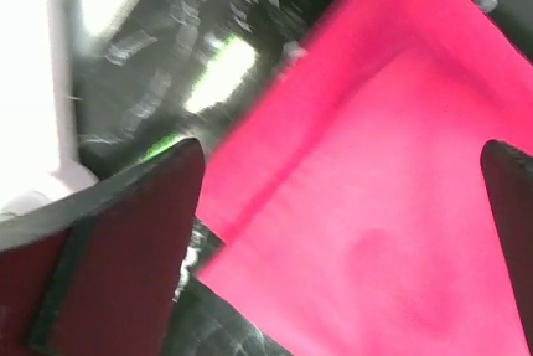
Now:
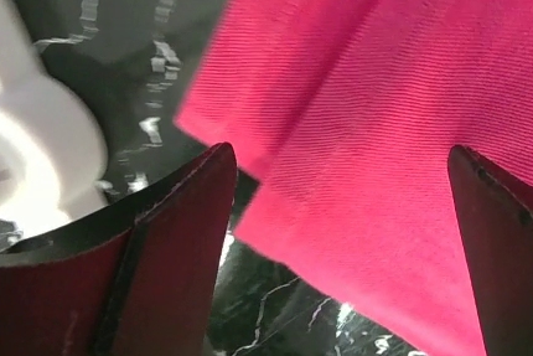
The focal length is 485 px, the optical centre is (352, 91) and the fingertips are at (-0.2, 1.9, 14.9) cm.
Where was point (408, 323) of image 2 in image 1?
[305, 347]
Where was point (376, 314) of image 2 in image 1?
[286, 339]
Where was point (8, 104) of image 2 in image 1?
[62, 178]
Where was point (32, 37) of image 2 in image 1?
[78, 137]
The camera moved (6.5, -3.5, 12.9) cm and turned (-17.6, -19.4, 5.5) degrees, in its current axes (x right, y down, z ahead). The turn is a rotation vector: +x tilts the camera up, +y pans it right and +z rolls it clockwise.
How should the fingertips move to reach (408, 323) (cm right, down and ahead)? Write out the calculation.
Same point in image 1: (305, 347)
Lens distortion: small
Without the rotation = (305, 347) rotated by (17.6, 19.4, -5.5) degrees = (485, 178)
Parallax in y = 178 - 323 = -145 px
Pixels from centre = 178 - 91 = 87 px
Depth = (focal length · move down - pixels from centre · move ahead) / parallax = (485 · (-3.5) - 87 · 12.9) / (-145) = (-1697.5 - 1122.3) / (-145) = -2819.8 / (-145) = 19.4 cm
Right of the camera = (x - centre x) · depth / focal length = (408 - 352) · 19.4 / 485 = 2.2 cm
Down from the camera = (y - centre y) · depth / focal length = (323 - 91) · 19.4 / 485 = 9.3 cm
Offset = (right, down, depth) - fingertips = (2.2, 9.3, 19.4) - (-0.2, 1.9, 14.9) = (2.4, 7.4, 4.5) cm
Would the fingertips close on that exact spot? no
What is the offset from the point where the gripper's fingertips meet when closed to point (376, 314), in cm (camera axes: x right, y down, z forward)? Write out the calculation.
Same point in image 1: (286, 339)
Lens distortion: small
Without the rotation = (286, 339) rotated by (17.6, 19.4, -5.5) degrees = (467, 171)
Parallax in y = 171 - 314 = -143 px
Pixels from centre = 171 - 91 = 80 px
Depth = (focal length · move down - pixels from centre · move ahead) / parallax = (485 · (-3.5) - 80 · 12.9) / (-143) = (-1697.5 - 1032) / (-143) = -2729.5 / (-143) = 19.1 cm
Right of the camera = (x - centre x) · depth / focal length = (376 - 352) · 19.1 / 485 = 0.9 cm
Down from the camera = (y - centre y) · depth / focal length = (314 - 91) · 19.1 / 485 = 8.8 cm
Offset = (right, down, depth) - fingertips = (0.9, 8.8, 19.1) - (-0.2, 1.9, 14.9) = (1.1, 6.9, 4.2) cm
Would the fingertips close on that exact spot? no
